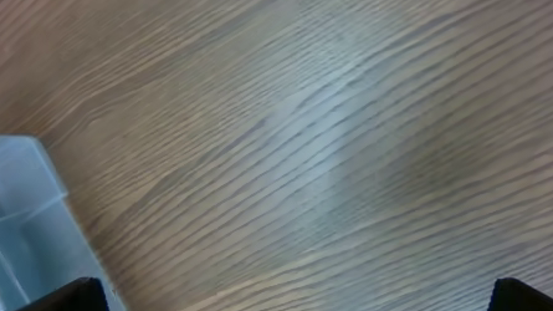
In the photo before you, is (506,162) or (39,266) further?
(39,266)

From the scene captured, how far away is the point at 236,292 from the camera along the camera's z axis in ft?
1.232

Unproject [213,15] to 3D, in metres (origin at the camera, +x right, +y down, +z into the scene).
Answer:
(-0.055, -0.121, 0.351)

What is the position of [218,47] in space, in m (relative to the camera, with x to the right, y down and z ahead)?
(-0.050, -0.094, 0.353)

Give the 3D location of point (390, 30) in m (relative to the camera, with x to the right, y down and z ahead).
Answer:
(0.091, -0.099, 0.317)

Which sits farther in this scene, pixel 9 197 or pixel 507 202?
pixel 9 197

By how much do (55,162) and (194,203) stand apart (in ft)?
0.500

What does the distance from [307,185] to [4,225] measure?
275mm

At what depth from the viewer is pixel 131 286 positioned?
1.319 ft

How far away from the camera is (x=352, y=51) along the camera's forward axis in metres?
0.326

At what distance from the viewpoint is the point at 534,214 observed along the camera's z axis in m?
0.306

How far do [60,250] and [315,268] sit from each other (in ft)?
0.836

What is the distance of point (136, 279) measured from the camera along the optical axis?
0.400 m

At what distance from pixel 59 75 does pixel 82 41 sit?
0.042 m

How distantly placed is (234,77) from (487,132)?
213mm

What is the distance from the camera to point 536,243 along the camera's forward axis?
308 millimetres

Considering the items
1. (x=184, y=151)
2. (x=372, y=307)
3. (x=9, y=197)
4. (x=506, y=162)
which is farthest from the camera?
(x=9, y=197)

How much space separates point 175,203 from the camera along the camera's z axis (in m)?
0.380

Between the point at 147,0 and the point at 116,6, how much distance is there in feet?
0.104

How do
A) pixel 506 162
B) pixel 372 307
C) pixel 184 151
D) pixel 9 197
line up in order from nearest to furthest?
pixel 506 162 < pixel 372 307 < pixel 184 151 < pixel 9 197

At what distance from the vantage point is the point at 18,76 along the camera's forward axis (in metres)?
0.406

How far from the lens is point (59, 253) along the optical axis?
16.05 inches

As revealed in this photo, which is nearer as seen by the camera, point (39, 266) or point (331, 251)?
point (331, 251)
